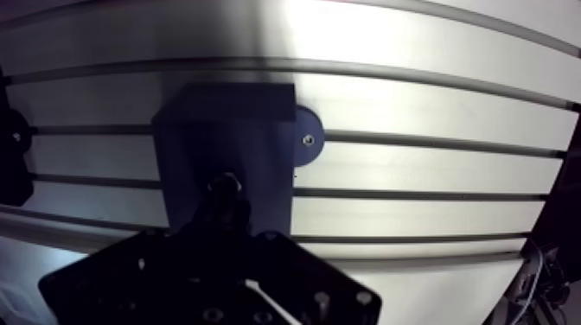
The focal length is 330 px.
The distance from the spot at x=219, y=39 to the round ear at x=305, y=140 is 3.6 inches.
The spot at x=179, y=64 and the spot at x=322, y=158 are 4.9 inches apart.
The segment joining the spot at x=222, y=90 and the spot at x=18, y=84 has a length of 7.7 inches.
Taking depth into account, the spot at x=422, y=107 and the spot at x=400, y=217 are 4.0 inches apart.
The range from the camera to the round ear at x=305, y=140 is 9.1 inches.
